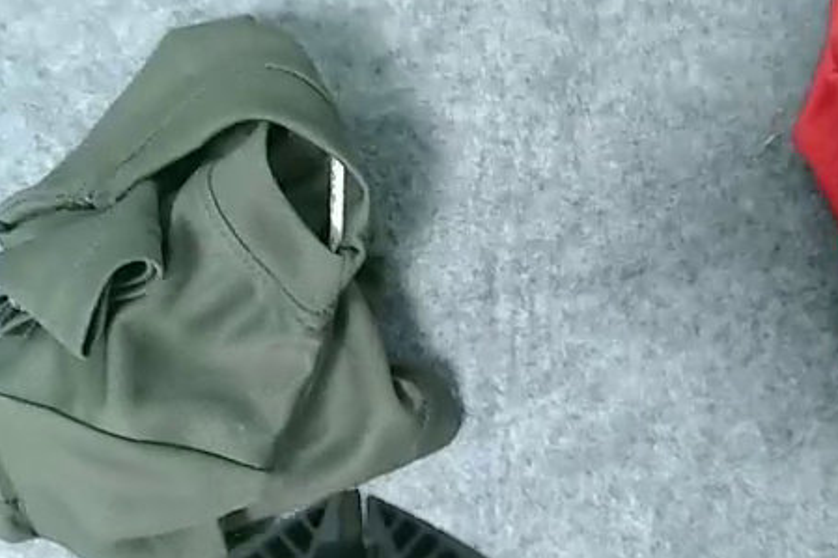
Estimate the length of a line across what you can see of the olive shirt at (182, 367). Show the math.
Physical size ≈ 13.2 cm
Edge pixels: (88, 135), (245, 521)
Size in pixels = √((245 - 88)² + (521 - 135)²) = 417 px
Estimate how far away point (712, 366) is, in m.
0.25
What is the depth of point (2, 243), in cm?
27.2
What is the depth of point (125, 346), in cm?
23.2
